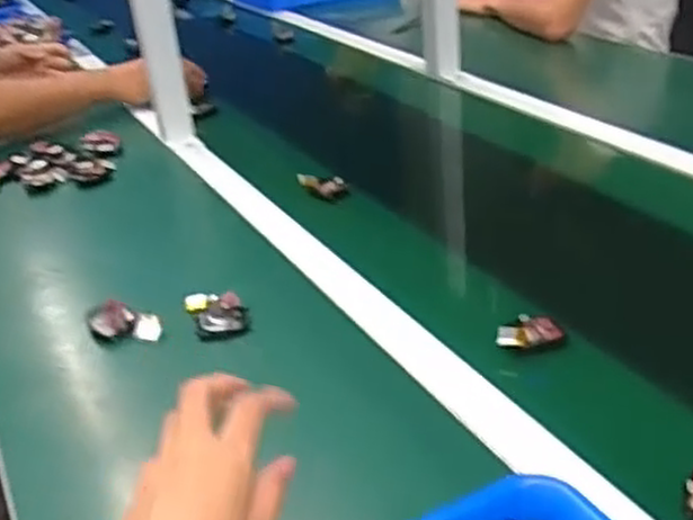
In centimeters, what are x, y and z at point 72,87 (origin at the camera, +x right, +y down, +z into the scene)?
(-43.0, -27.2, 136.8)

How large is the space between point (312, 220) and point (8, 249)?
408 millimetres

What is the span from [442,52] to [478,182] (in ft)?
0.795

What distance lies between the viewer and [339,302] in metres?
0.765

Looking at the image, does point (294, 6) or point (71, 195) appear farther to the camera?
point (294, 6)

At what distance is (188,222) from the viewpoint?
1.088 m

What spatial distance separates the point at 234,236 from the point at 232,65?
0.709 m

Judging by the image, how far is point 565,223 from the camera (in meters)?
1.771

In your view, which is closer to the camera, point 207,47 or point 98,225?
point 98,225

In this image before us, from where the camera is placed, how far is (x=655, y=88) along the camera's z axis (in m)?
1.550

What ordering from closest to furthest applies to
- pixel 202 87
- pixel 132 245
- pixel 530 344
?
1. pixel 530 344
2. pixel 132 245
3. pixel 202 87

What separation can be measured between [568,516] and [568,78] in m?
1.234

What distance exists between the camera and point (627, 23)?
168.0 centimetres

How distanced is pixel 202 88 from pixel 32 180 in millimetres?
378

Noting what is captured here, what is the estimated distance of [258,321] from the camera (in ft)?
2.503

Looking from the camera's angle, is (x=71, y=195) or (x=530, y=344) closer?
(x=530, y=344)

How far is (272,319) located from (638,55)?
1.073 metres

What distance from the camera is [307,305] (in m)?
0.768

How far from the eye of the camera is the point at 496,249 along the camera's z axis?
181.7 centimetres

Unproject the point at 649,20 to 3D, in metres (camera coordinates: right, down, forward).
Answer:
(0.588, -0.465, 1.680)

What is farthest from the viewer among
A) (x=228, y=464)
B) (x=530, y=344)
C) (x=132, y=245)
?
(x=132, y=245)

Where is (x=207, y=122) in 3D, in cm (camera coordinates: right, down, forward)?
(-20.7, -20.6, 129.8)

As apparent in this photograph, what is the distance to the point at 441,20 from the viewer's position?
4.447 feet
